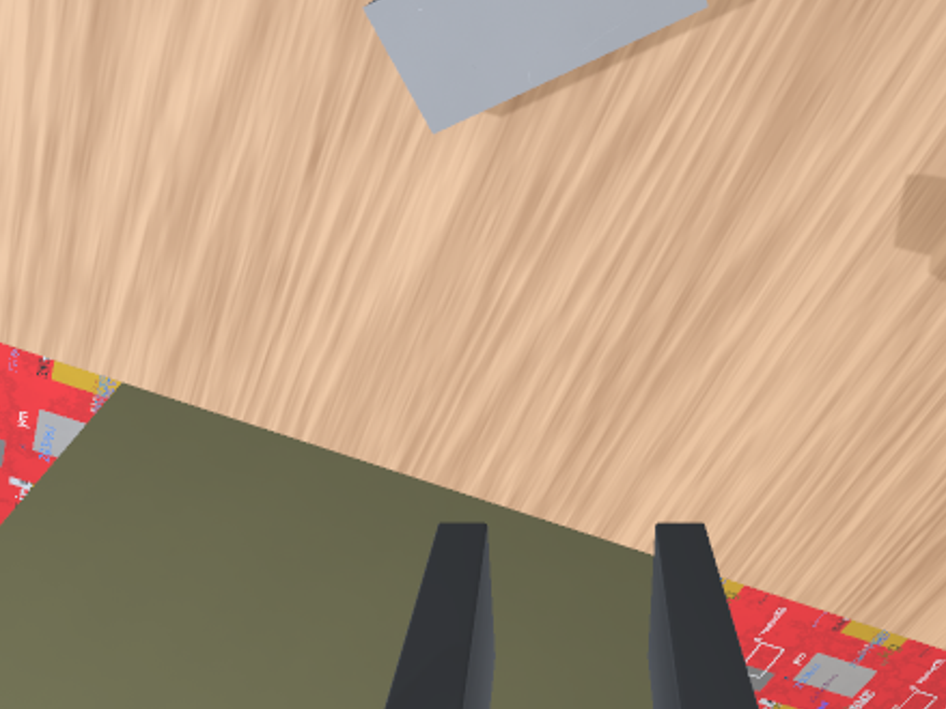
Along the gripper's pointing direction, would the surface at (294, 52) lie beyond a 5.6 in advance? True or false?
True.
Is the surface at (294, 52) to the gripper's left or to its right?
Left.
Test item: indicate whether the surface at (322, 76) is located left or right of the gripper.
Left.
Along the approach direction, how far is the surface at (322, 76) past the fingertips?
Approx. 22.1 cm.
